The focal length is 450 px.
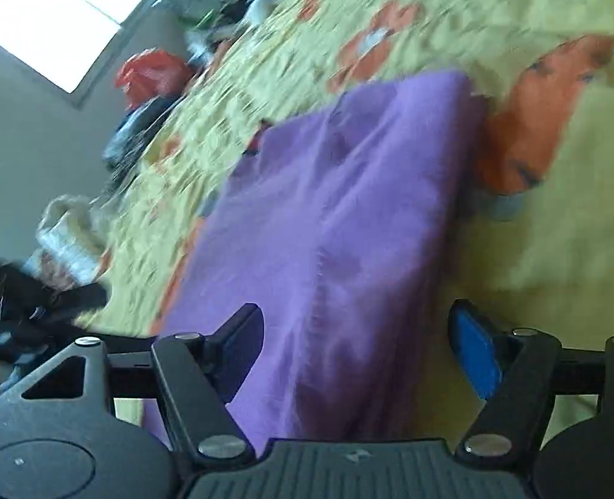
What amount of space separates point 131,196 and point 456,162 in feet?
2.74

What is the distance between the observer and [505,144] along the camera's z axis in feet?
0.54

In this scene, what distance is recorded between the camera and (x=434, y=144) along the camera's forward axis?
0.540ft

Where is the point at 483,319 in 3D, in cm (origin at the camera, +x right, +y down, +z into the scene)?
(4.6, 1.9, 11.1)

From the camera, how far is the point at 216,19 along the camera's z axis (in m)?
1.11

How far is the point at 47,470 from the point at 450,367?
0.398 feet

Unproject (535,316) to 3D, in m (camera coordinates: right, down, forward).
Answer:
(0.069, 0.022, 0.124)

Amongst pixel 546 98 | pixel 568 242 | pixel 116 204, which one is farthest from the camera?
pixel 116 204

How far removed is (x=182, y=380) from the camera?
7.8 centimetres

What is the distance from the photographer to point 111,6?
2.33m

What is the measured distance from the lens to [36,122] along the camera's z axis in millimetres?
2165

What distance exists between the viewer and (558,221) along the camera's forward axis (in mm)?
130

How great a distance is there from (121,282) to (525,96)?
63.5cm

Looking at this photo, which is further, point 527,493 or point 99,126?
point 99,126

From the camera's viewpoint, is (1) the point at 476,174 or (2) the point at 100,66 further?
(2) the point at 100,66

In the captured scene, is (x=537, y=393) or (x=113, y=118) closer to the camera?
(x=537, y=393)

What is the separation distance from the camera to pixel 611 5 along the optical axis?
138 mm

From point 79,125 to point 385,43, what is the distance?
248.2 cm

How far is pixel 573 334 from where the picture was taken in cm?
11.1

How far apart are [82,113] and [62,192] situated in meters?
0.46

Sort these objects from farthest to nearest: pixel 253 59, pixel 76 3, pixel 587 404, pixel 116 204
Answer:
pixel 76 3 → pixel 116 204 → pixel 253 59 → pixel 587 404

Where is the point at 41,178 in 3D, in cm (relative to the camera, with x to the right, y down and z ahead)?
(-149.0, -35.5, 219.3)

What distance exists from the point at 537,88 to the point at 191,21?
8.869ft
